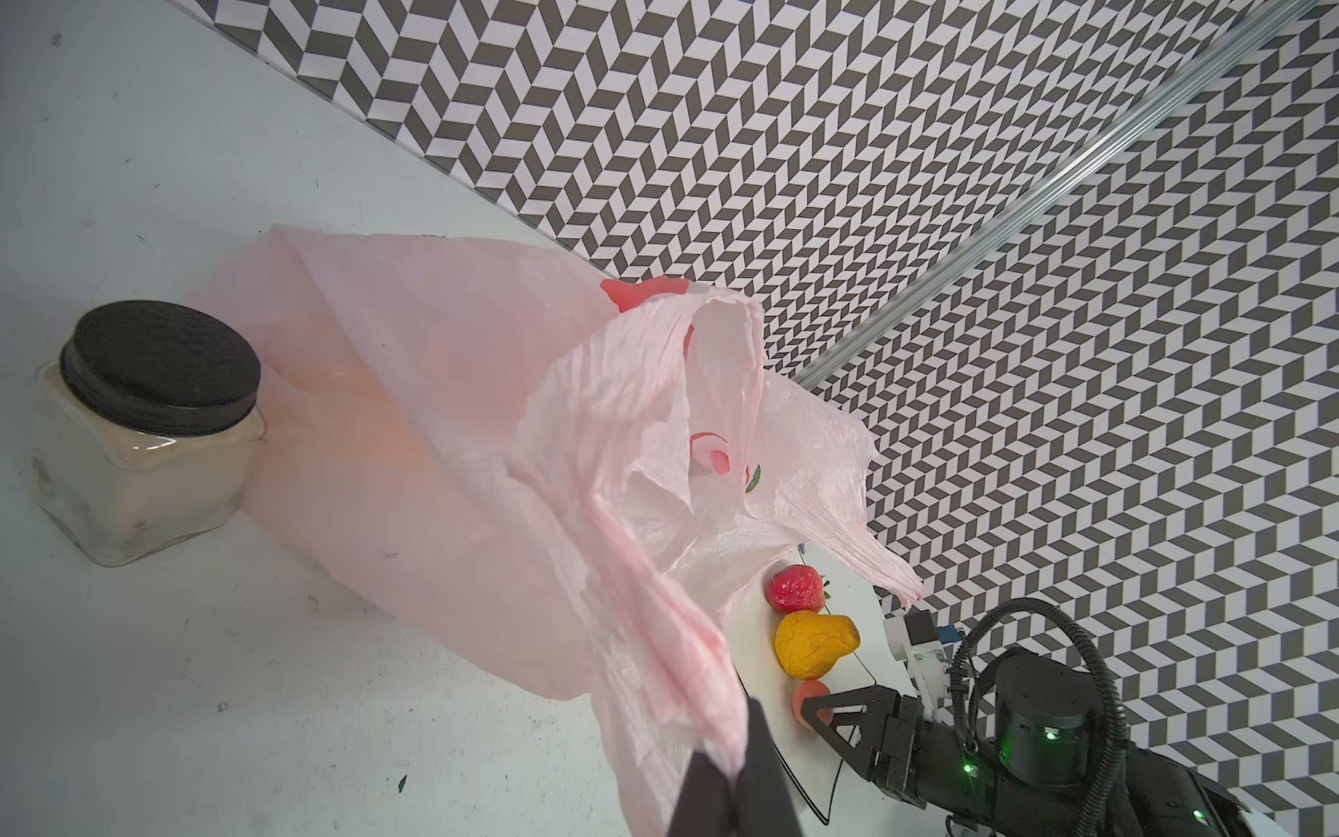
Operator: Distance of the black lid at (x=160, y=367) from the lens?
Robot: Maybe 0.151 m.
Operator: In the real world, how wide is the yellow fruit at (x=816, y=637)?
Robot: Probably around 0.077 m.
Operator: Depth estimate for the red fruit at (x=792, y=588), please.
Robot: Close to 0.524 m.
